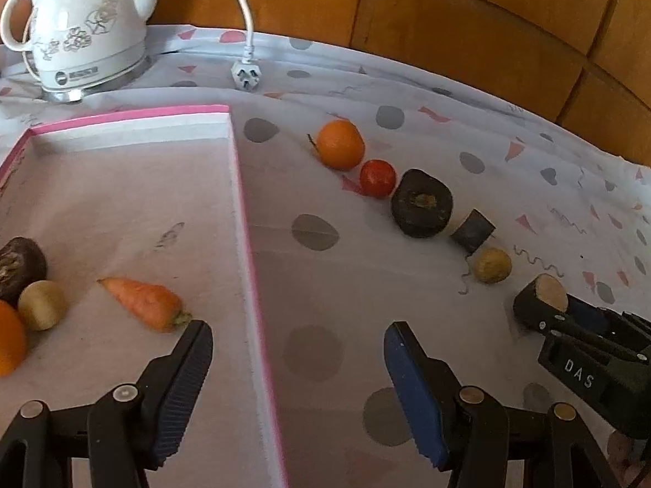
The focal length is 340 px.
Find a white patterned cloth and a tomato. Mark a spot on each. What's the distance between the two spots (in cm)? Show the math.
White patterned cloth: pixel (571, 211), depth ≈ 31.2 cm
Tomato: pixel (378, 176), depth ≈ 24.3 cm
Offset in the image plane ≈ 27.4 cm
Depth offset = 31.2 - 24.3 = 6.9 cm
Distance = √(offset in the image plane² + depth offset²) = √(27.4² + 6.9²) = 28.3 cm
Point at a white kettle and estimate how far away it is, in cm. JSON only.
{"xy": [92, 11], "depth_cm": 24.8}
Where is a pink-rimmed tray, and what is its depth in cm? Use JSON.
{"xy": [138, 193], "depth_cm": 21.5}
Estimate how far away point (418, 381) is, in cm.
7.8
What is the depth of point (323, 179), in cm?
25.2
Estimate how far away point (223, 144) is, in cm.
25.9
